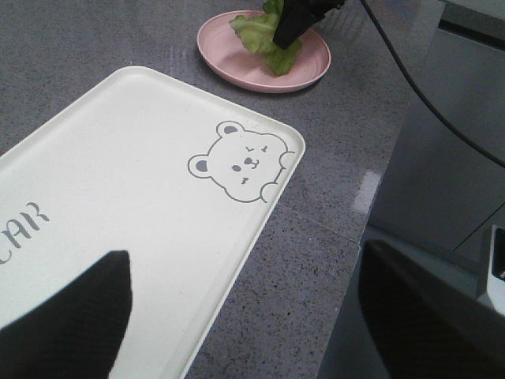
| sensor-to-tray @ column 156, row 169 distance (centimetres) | 42 |
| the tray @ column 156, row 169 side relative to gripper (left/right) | left |
